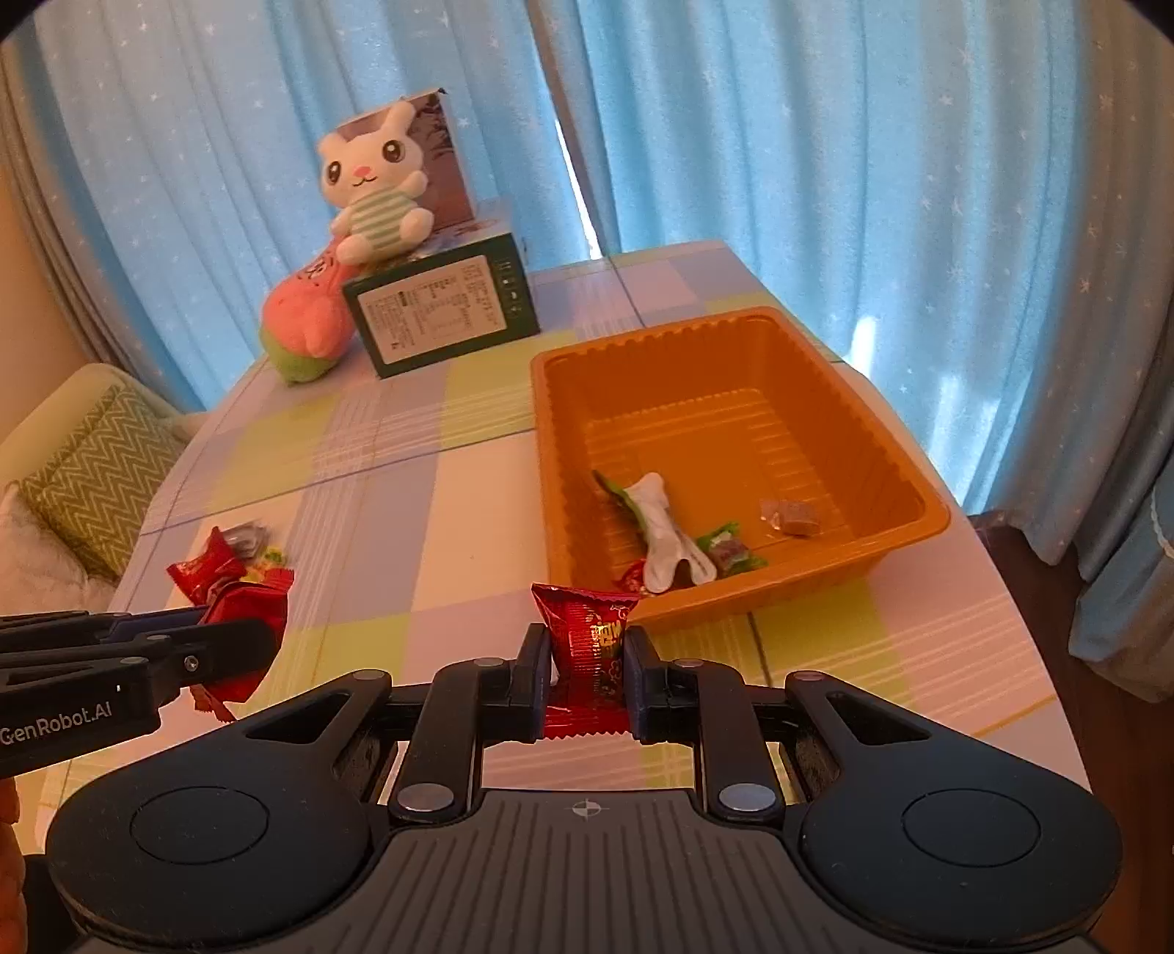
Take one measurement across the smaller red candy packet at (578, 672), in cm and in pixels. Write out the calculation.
Real span ≈ 3.9 cm
Edge pixels: (573, 736), (585, 589)
Apparent span = √((585 − 573)² + (736 − 589)²) = 147 px
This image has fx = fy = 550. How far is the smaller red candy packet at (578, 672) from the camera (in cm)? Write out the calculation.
Distance = focal length × real span ÷ apparent span = 550 × 3.9 ÷ 147 = 14.6 cm
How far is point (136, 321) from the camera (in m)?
1.072
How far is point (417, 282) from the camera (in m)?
0.545
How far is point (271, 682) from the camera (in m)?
0.339
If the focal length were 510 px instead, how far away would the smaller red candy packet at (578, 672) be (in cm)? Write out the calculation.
Distance = focal length × real span ÷ apparent span = 510 × 3.9 ÷ 147 = 13.5 cm
